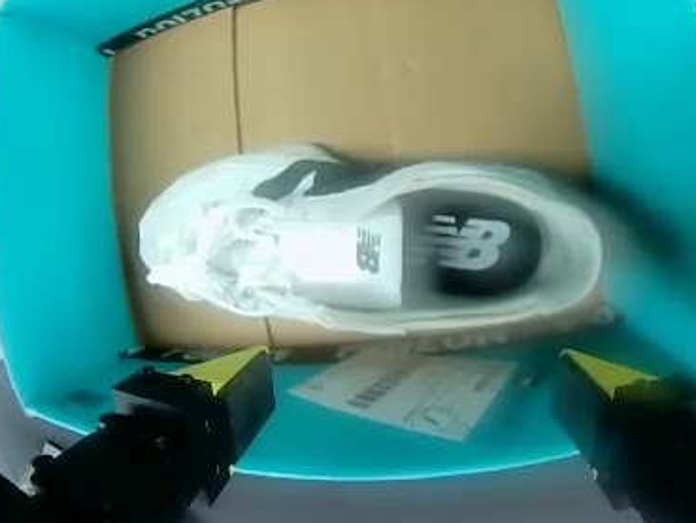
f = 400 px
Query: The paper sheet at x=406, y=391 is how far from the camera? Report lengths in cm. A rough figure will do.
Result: 20 cm
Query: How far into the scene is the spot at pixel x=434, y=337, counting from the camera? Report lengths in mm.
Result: 266 mm
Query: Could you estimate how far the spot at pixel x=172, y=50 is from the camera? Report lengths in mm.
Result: 285 mm
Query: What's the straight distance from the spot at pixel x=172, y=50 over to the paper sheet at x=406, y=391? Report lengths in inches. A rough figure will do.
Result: 12 in
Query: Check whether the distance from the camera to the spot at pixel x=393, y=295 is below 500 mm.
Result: Yes
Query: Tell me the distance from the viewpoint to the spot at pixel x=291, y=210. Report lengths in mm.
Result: 195 mm
